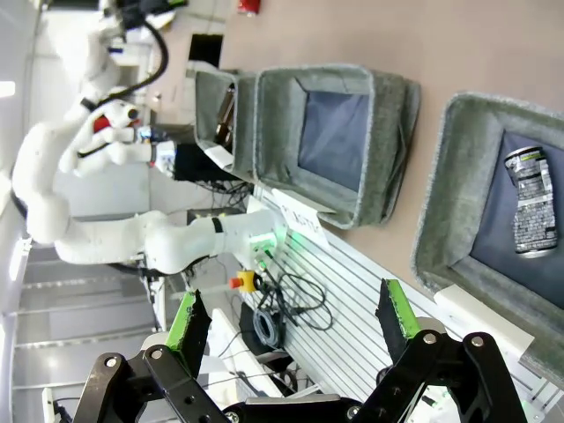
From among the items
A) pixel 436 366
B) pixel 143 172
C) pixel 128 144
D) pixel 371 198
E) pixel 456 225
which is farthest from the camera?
pixel 143 172

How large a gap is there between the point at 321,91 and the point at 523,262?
1.444 feet

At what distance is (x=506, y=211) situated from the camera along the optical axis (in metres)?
0.316

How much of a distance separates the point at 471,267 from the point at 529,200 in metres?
0.125

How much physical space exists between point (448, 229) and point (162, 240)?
2.240 feet

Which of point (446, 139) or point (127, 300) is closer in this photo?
point (446, 139)

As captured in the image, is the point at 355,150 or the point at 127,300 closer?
the point at 355,150

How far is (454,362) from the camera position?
88mm

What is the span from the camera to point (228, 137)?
0.855 m

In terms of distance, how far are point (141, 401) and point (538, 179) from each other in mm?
358

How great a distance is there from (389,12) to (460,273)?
15.95 inches

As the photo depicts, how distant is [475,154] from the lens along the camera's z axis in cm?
32.6

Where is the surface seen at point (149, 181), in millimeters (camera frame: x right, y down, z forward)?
(-2230, -615, 5103)

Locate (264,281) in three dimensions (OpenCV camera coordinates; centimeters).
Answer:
(-5.7, 21.1, 105.2)

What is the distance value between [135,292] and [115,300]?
0.294 meters

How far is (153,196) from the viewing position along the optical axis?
527.7 centimetres

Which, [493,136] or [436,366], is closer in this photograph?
[436,366]

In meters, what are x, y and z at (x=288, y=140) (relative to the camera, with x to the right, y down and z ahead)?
(0.013, -0.155, 0.639)

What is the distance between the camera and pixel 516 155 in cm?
26.2

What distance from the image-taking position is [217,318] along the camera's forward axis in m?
1.263

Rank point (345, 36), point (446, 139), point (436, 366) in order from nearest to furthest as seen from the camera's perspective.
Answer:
1. point (436, 366)
2. point (446, 139)
3. point (345, 36)

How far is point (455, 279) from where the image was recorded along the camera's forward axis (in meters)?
0.358

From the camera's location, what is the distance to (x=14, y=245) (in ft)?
11.074
